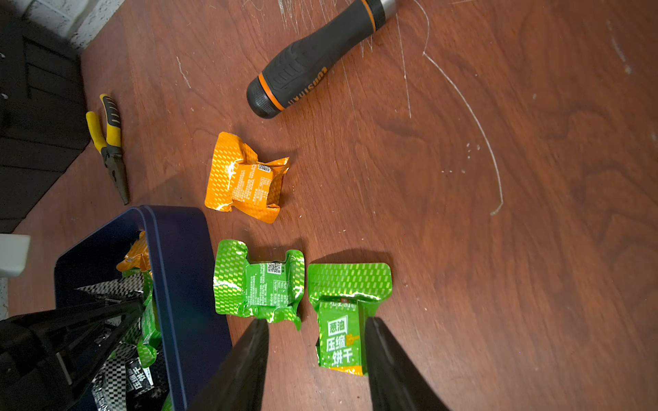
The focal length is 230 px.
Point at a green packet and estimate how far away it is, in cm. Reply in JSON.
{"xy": [259, 290], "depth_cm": 19.0}
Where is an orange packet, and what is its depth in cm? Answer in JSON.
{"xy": [245, 182], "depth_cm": 20.3}
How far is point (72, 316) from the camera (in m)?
0.213
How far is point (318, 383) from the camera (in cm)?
18.2
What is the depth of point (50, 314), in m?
0.206
